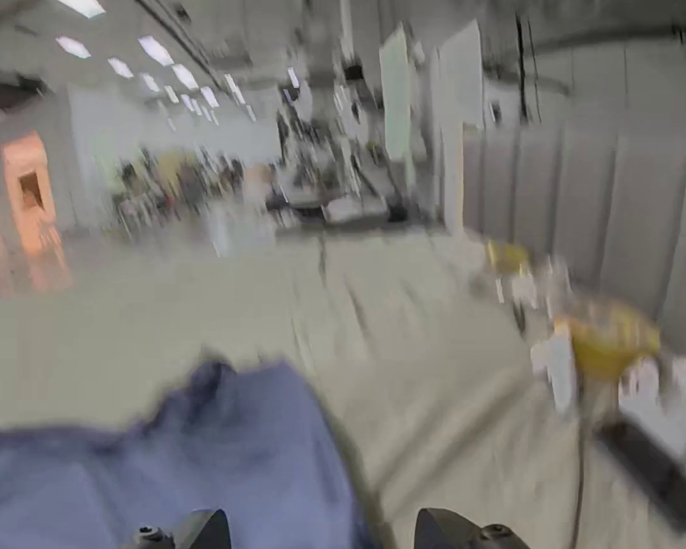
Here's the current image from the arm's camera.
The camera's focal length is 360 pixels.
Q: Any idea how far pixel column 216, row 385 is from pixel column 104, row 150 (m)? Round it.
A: 7.62 m
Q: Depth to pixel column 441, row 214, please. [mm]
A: 3681 mm
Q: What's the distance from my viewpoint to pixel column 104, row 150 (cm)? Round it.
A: 595 cm
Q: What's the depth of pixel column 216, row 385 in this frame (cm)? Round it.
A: 40 cm
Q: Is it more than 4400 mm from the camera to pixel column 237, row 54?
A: yes
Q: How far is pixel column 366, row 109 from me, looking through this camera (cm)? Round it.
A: 273 cm
